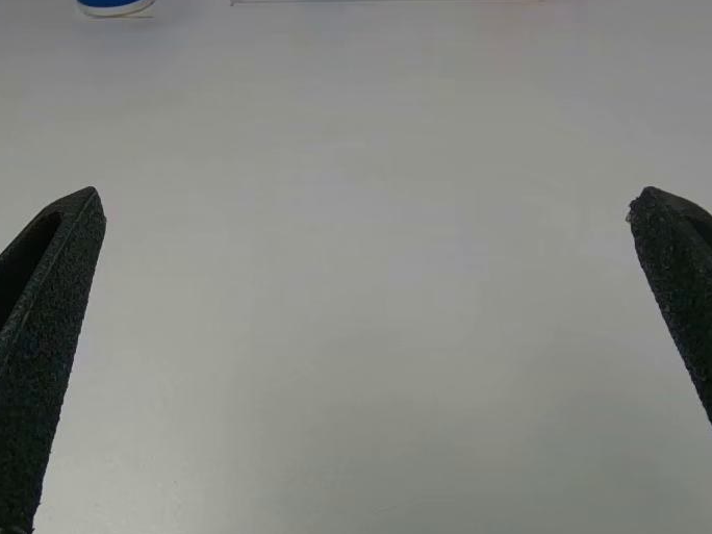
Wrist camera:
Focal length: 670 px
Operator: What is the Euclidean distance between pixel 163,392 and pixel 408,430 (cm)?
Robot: approx 9 cm
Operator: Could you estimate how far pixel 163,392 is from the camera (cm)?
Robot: The depth is 25 cm.
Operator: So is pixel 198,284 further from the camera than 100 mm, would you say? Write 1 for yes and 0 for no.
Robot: 1
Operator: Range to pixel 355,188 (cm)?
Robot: I'd say 34 cm.
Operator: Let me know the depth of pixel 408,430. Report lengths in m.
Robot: Approximately 0.24 m.
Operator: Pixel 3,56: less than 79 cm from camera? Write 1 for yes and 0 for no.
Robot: 1
